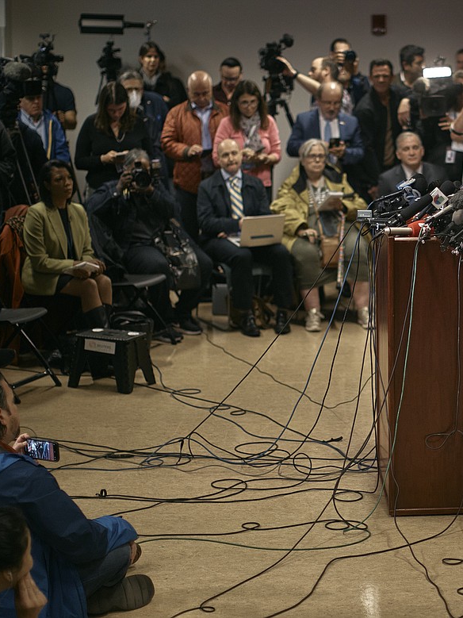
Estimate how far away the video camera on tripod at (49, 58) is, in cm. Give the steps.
Edge pixels: (52, 34), (38, 67)
True size ≈ 26.2 cm
Apparent size = √((52 - 38)² + (67 - 34)²) = 36 px
Focal length ≈ 1060 px
Distance from the camera = focal length · true size / apparent size = 1060 · 26.2 / 36 = 771.4 cm
